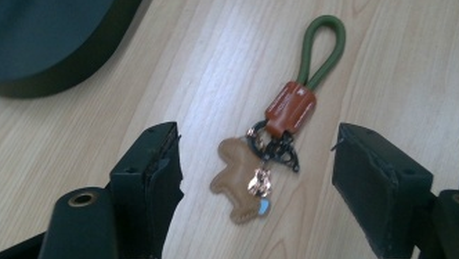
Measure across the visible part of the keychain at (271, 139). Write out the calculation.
Real size ≈ 14.3 cm
Edges: (229, 197), (345, 40)
Size in the image = √((345 - 229)² + (197 - 40)²) = 195 px
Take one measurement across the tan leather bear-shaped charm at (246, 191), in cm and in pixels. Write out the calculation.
Real size ≈ 5.4 cm
Edges: (218, 149), (262, 214)
Size in the image = √((262 - 218)² + (214 - 149)²) = 78 px
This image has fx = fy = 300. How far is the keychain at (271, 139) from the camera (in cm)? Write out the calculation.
Depth = focal length × real size / size in the image = 300 × 14.3 / 195 = 22.0 cm
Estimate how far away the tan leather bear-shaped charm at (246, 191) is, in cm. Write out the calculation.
Depth = focal length × real size / size in the image = 300 × 5.4 / 78 = 20.8 cm
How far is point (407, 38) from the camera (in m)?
0.23
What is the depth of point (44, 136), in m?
0.22
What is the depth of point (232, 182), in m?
0.20
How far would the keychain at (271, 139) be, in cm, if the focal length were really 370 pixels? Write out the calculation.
Depth = focal length × real size / size in the image = 370 × 14.3 / 195 = 27.1 cm
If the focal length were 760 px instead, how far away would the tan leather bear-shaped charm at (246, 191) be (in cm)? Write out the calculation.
Depth = focal length × real size / size in the image = 760 × 5.4 / 78 = 52.6 cm
